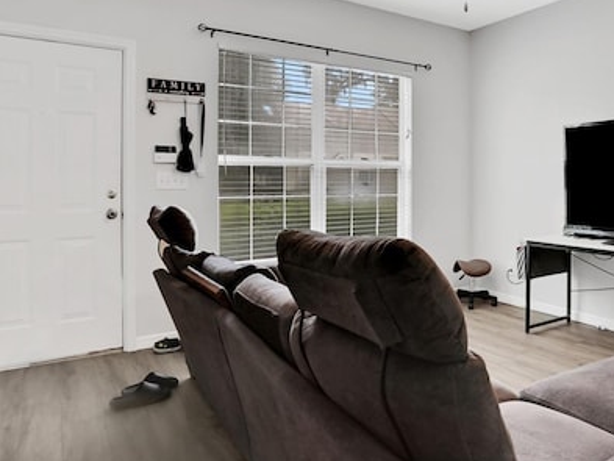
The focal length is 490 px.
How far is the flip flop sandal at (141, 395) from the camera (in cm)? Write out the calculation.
Endpoints: (109, 404), (172, 389)
Actual size ≈ 34.4 cm
Apparent size = √((172 − 109)² + (404 − 389)²) = 65 px
Distance from the camera = focal length × actual size ÷ apparent size = 490 × 34.4 ÷ 65 = 259.3 cm
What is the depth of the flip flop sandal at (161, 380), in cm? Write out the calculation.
Endpoints: (144, 377), (179, 384)
Actual size ≈ 19.7 cm
Apparent size = √((179 − 144)² + (384 − 377)²) = 36 px
Distance from the camera = focal length × actual size ÷ apparent size = 490 × 19.7 ÷ 36 = 268.1 cm
